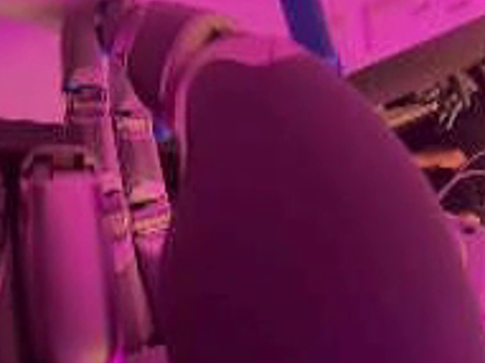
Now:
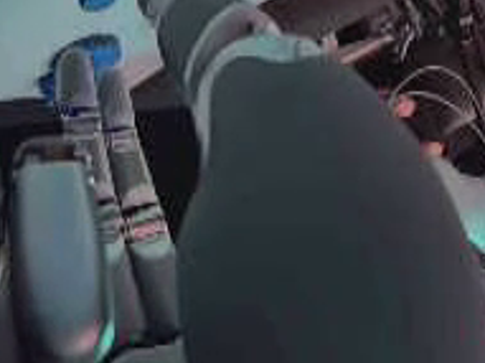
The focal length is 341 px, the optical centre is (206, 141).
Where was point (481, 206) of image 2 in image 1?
out of view
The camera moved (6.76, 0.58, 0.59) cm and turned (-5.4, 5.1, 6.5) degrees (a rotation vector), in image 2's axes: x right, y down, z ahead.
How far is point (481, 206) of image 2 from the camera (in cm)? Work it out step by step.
In image 1: out of view, so can't triangulate
Estimated depth: about 41.0 cm
